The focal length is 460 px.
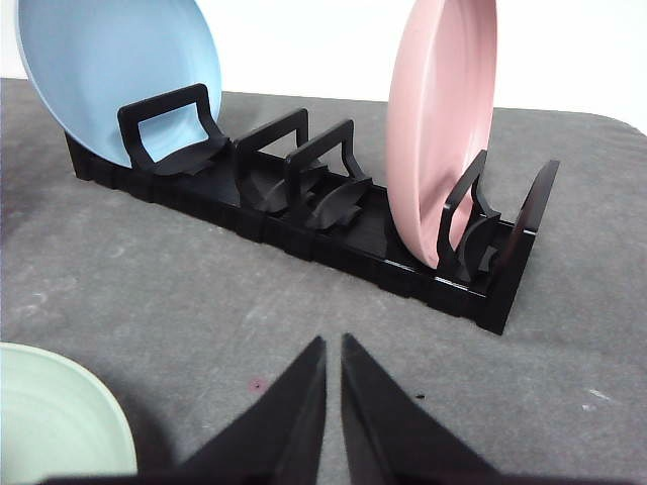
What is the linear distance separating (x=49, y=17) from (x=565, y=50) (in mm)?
615

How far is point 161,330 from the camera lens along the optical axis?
280 millimetres

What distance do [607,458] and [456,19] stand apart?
283 millimetres

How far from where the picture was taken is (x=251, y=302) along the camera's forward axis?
12.02 inches

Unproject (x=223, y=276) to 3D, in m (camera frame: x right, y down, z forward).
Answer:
(-0.078, 0.025, 0.327)

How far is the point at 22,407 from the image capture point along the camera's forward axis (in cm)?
21.8

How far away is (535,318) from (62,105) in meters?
0.390

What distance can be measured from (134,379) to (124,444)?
0.187 feet

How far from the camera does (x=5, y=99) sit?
601 millimetres

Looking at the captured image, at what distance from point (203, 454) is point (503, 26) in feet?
2.263

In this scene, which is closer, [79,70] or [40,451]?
[40,451]

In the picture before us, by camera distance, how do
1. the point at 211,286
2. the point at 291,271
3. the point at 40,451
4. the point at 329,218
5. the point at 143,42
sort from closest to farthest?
the point at 40,451 < the point at 211,286 < the point at 291,271 < the point at 329,218 < the point at 143,42

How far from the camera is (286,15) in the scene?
63.7 centimetres

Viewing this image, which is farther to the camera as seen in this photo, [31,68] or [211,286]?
[31,68]

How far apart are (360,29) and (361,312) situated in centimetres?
48.5

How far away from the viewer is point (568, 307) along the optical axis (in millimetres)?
321

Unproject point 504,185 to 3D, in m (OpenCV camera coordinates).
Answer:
(0.180, -0.058, 0.479)

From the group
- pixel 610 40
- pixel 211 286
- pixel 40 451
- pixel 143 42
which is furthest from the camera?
pixel 610 40

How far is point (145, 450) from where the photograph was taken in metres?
0.216

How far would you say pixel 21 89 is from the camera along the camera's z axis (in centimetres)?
64.1

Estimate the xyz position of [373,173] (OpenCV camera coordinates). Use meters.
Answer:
(0.044, -0.072, 0.487)

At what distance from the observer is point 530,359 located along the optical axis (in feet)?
0.915

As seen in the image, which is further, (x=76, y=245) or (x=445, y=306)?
(x=76, y=245)
